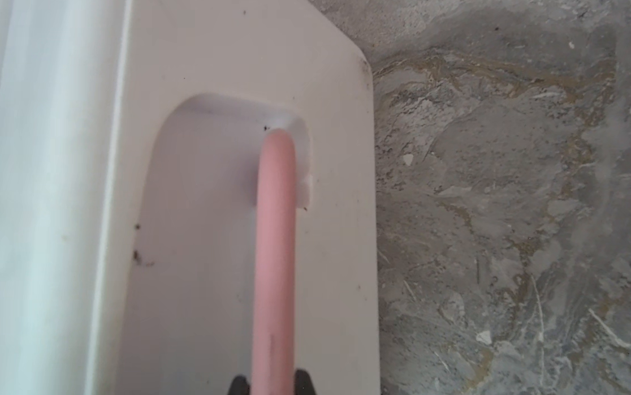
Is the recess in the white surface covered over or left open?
The recess is left open.
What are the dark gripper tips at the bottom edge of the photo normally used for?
They are normally used for grasping and holding objects.
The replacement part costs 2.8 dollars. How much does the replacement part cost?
The replacement part costs 2.8 dollars.
Is the spot at 425,82 nearer to the point the photo was taken from than the point located at 106,141? Write 1 for yes and 0 for no.
0
distance from camera to the spot at 415,317?
20.0 centimetres
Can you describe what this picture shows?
A pink rod-like object with a rounded tip extends over a recess in a white plastic-looking object, beside a grey, brown-streaked stone-like surface.
